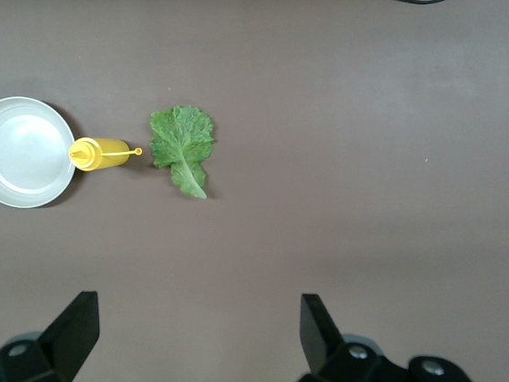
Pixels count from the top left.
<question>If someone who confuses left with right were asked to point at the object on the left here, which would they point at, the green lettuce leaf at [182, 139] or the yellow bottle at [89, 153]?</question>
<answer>the green lettuce leaf</answer>
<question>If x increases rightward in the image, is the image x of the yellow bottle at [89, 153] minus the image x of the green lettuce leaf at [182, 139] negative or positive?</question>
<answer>negative</answer>
